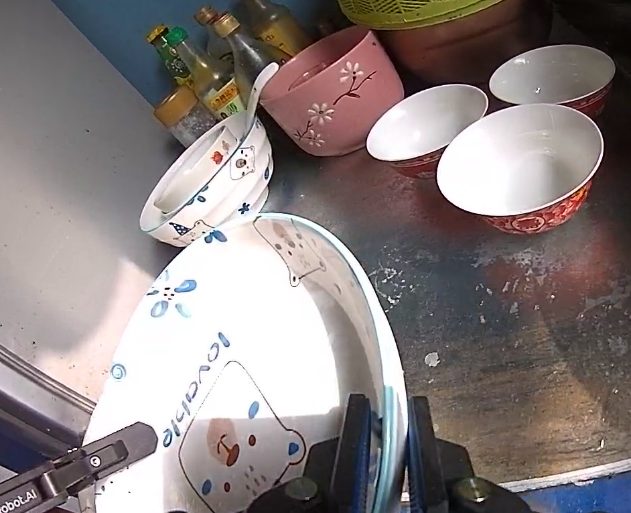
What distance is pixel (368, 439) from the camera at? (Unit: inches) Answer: 3.8 in, roughly.
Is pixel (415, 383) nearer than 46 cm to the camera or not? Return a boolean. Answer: True
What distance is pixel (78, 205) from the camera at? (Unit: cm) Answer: 50.9 cm, roughly.
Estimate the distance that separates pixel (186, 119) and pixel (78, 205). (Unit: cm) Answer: It's about 19.4 cm.
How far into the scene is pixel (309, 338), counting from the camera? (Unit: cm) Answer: Close to 16.3 cm.
